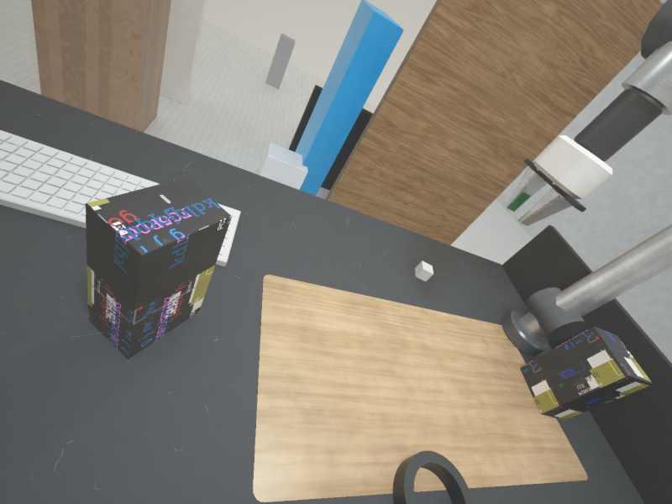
Operator: Does the block at (423, 271) appear deeper in the image than the box at (583, 375)? Yes or no?
Robot: yes
Operator: How far is the point at (230, 302) from me, looking through this camera?
Robot: 18.3 inches
Operator: Work out how far the point at (259, 486) is from the camera's viewpoint.
Robot: 13.1 inches
